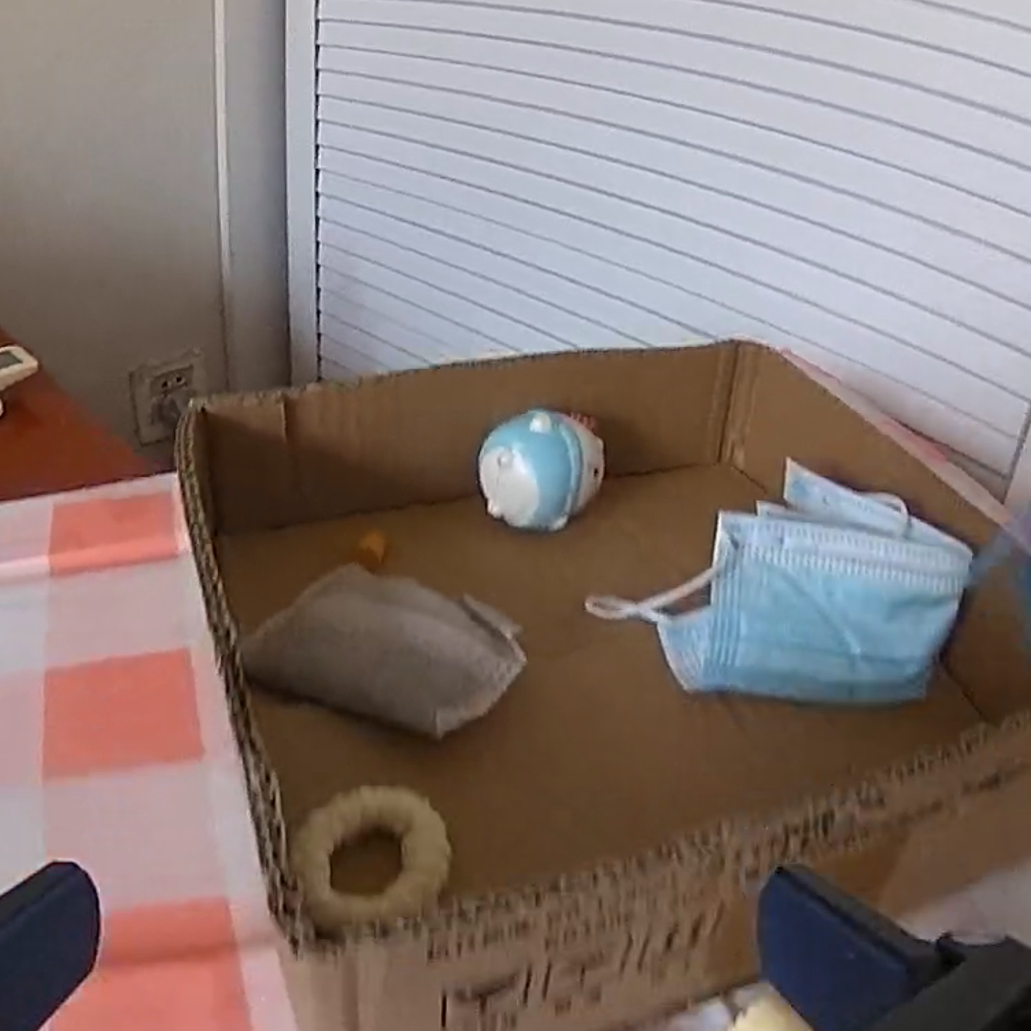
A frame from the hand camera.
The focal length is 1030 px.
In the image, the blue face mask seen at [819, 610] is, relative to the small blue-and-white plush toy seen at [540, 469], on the right.
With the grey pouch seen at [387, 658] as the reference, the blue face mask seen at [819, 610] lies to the right in the picture.
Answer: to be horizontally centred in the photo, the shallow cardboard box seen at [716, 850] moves left.
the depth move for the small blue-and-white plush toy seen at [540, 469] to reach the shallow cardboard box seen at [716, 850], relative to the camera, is closer
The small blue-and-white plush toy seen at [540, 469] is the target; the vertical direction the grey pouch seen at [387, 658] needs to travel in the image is up.
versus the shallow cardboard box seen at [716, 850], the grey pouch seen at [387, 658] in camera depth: farther
